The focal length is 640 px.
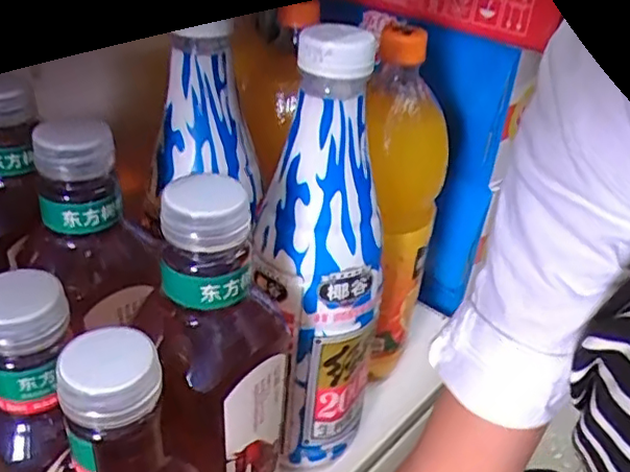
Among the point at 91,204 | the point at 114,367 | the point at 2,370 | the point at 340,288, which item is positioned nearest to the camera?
the point at 114,367

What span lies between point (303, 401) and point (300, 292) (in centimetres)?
9.1

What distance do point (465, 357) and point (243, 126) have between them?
0.669 ft

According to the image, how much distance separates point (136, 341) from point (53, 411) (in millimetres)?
73

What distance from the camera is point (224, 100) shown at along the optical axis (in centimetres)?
38.2

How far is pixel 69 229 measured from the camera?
0.342m

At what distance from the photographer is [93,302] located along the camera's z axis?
13.57 inches

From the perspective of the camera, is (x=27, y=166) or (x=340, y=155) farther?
(x=27, y=166)

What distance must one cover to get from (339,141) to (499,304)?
12.1 centimetres

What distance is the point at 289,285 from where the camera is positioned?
1.205 feet

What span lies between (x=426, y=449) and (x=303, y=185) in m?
0.153

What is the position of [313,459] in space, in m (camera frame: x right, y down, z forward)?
(-0.001, 0.157, 0.447)

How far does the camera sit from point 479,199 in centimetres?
56.2

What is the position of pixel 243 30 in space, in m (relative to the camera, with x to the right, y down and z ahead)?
(-0.047, -0.134, 0.414)

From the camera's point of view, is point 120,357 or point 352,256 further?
point 352,256

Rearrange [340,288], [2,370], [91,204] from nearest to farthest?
[2,370] < [91,204] < [340,288]

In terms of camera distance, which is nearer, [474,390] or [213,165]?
[474,390]

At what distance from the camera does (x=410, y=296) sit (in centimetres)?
48.8

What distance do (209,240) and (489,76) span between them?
31.9 centimetres

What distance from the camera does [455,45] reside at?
509 millimetres

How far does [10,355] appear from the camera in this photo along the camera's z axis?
0.281 meters

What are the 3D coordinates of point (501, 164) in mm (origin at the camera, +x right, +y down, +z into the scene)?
(161, -62, 550)

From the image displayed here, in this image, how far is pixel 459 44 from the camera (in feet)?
1.668
